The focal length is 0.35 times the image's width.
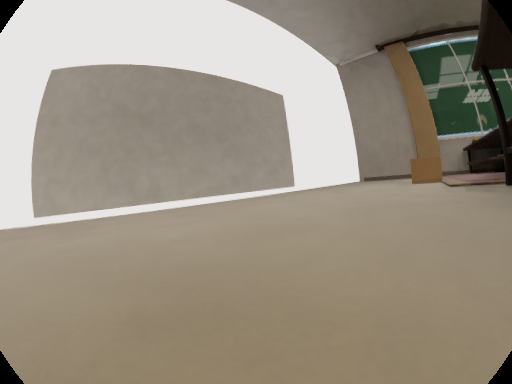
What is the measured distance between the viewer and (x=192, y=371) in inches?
2.92

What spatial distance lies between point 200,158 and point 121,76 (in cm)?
257.7

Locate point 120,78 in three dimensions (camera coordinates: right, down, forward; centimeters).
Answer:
(-274.7, -230.1, 243.2)

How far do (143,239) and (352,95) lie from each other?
14.602 feet

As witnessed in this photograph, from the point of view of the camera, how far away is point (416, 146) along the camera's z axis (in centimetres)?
234.2

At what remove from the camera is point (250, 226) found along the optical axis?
1.784 ft

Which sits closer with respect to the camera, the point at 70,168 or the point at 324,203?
the point at 324,203

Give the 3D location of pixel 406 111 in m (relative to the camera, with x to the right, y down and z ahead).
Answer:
(2.937, -1.571, 2.427)

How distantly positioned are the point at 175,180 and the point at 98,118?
80.22 inches

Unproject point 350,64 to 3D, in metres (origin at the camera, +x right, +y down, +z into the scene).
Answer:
(2.222, -2.998, 3.116)

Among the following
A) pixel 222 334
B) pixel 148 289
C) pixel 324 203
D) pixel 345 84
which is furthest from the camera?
pixel 345 84

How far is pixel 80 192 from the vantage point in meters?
2.096

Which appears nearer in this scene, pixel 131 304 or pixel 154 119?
pixel 131 304

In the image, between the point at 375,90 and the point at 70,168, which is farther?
the point at 375,90

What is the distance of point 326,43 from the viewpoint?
267.3 cm

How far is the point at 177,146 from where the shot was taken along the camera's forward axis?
10.800ft

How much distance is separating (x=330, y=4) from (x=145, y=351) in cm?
372.8

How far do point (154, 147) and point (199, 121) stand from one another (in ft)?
3.733

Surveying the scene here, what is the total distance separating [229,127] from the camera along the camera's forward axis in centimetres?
404.6

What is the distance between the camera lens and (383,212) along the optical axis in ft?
1.561

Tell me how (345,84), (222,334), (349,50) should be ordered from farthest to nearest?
(345,84) → (349,50) → (222,334)

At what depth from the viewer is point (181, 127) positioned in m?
3.337

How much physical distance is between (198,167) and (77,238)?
3.258 metres
